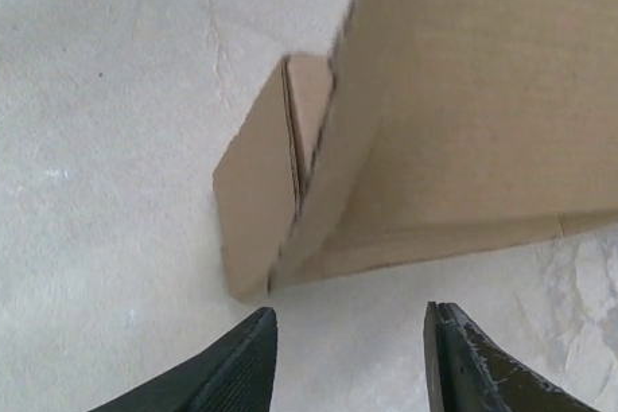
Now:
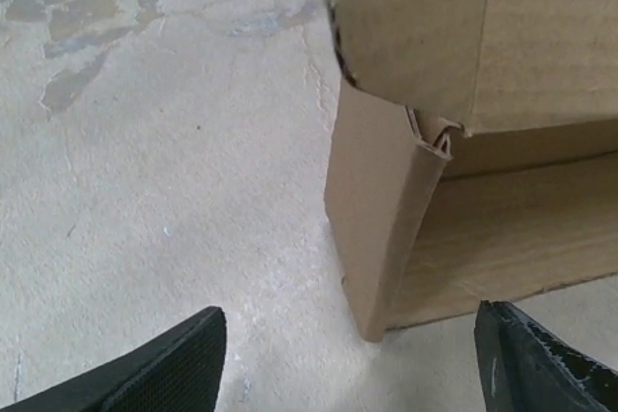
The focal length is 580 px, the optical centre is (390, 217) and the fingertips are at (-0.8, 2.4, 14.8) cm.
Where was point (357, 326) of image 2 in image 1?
[228, 284]
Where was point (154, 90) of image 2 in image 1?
[56, 26]
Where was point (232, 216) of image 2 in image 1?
[127, 168]
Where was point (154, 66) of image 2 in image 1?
out of view
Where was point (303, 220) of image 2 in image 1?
[190, 180]
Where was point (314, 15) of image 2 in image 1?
out of view
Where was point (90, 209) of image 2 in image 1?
out of view
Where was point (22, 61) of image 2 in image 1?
out of view
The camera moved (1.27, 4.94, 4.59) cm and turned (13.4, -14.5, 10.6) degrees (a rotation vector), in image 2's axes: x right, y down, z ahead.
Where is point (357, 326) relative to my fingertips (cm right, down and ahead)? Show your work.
Match in image 1: (228, 284)
Lens distortion: small
Without the rotation = (228, 284) rotated by (-13.4, 14.5, -10.6) degrees = (402, 439)
Shift in y = 439 - 326 = 113 px
Pixels from centre = 439 - 217 = 222 px
Depth = (focal length · move down - pixels from centre · move ahead) / shift = (580 · 4.94 - 222 · 4.59) / 113 = (2865.2 - 1018.98) / 113 = 1846.22 / 113 = 16.3 cm
Right of the camera = (x - centre x) · depth / focal length = (357 - 390) · 16.3 / 580 = -0.9 cm
Down from the camera = (y - centre y) · depth / focal length = (326 - 217) · 16.3 / 580 = 3.1 cm
From the fingertips = (right, down, depth) - fingertips = (-0.9, 3.1, 16.3) - (-0.8, 2.4, 14.8) = (-0.1, 0.7, 1.5) cm
Between the fingers? maybe
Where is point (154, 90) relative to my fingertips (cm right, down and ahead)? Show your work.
Match in image 1: (56, 26)
Lens distortion: small
Without the rotation = (56, 26) rotated by (-13.4, 14.5, -10.6) degrees = (224, 222)
Shift in y = 222 - 90 = 132 px
Pixels from centre = 222 - 217 = 5 px
Depth = (focal length · move down - pixels from centre · move ahead) / shift = (580 · 4.94 - 5 · 4.59) / 132 = (2865.2 - 22.95) / 132 = 2842.25 / 132 = 21.5 cm
Right of the camera = (x - centre x) · depth / focal length = (154 - 390) · 21.5 / 580 = -8.7 cm
Down from the camera = (y - centre y) · depth / focal length = (90 - 217) · 21.5 / 580 = -4.7 cm
From the fingertips = (right, down, depth) - fingertips = (-8.7, -4.7, 21.5) - (-0.8, 2.4, 14.8) = (-7.9, -7.1, 6.7) cm
Between the fingers? no
